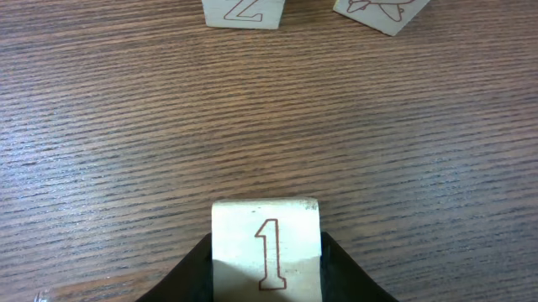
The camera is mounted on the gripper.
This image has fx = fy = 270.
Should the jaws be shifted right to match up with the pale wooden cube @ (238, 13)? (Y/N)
N
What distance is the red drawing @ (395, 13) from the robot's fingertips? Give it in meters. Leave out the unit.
0.105
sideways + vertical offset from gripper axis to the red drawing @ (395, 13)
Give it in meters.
0.052 right and 0.074 up
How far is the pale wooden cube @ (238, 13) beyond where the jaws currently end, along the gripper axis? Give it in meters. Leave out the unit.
0.049
